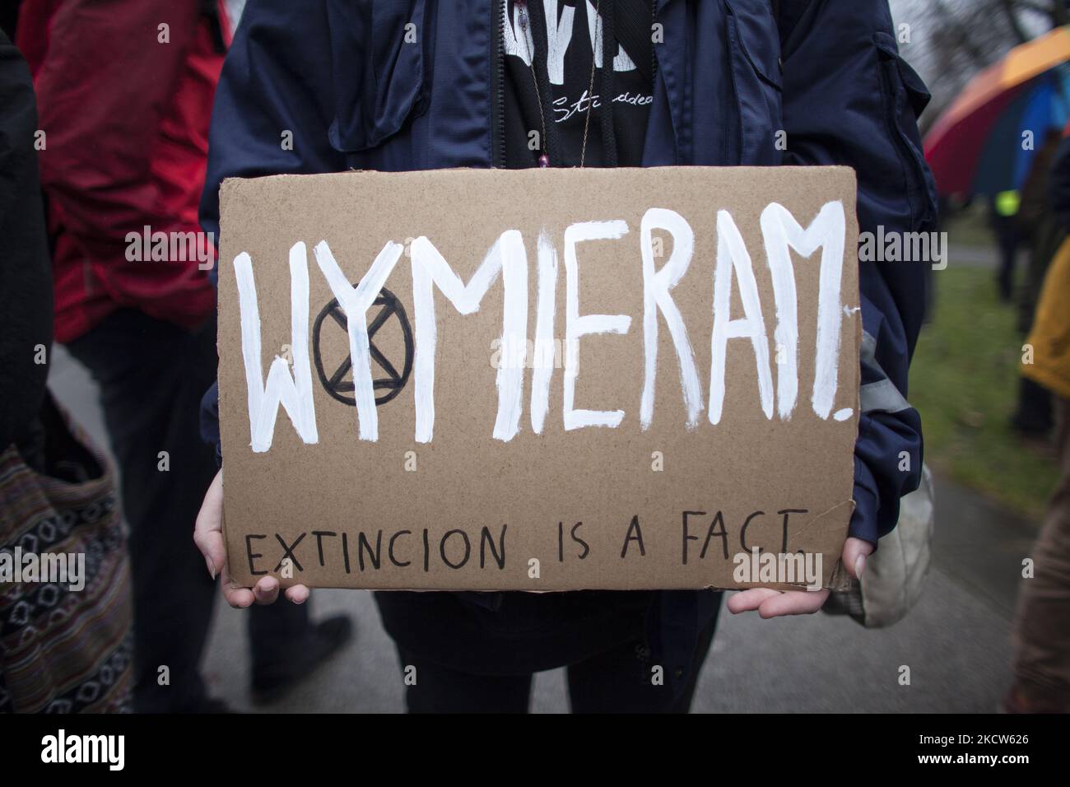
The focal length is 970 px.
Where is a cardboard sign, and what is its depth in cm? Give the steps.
Position in the image: (541, 376)
Endpoints: (220, 381), (856, 376)
Apparent span = √((856 − 220)² + (381 − 376)²) = 636 px
True span ≈ 55.0 cm
Distance from the camera = focal length × true span ÷ apparent span = 970 × 55.0 ÷ 636 = 83.9 cm
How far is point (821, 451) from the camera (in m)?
0.846
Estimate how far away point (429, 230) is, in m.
0.827
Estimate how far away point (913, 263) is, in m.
0.906
